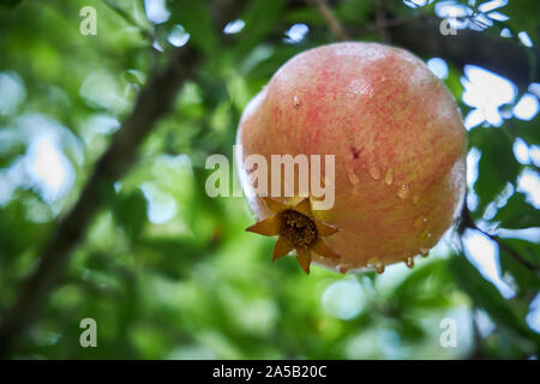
**At what distance from the camera does the thin twig seen at <495, 238> appear, in m?**
0.354 m

**Could you tell me whether the ripe pomegranate fruit seen at <369, 153> would fit into a gap 0.03 m wide? (yes/no)**
no

**How far away from the viewer does the ripe pomegranate fruit seen at <369, 153> sit, in m?**
0.293 m

